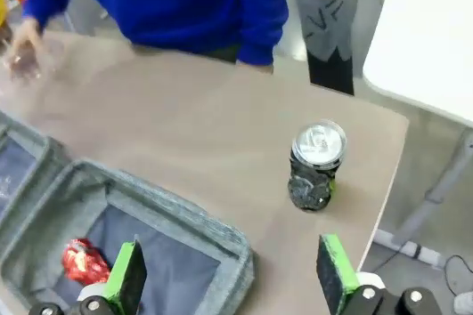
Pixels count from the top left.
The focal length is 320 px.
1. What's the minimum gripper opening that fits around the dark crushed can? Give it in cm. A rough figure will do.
Approximately 5 cm.
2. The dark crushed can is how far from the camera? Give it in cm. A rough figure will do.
31 cm from the camera.
